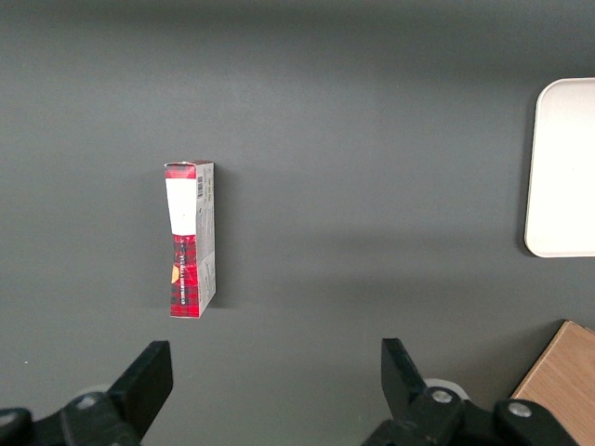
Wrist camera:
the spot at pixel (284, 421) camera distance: 0.610 m
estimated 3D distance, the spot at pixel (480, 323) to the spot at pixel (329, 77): 0.450 m
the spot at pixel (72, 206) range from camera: 0.538 m
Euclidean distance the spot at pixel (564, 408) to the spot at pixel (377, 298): 0.312 m
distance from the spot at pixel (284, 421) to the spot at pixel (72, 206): 0.484 m
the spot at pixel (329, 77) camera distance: 0.510 m
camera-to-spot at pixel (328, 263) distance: 0.560 m
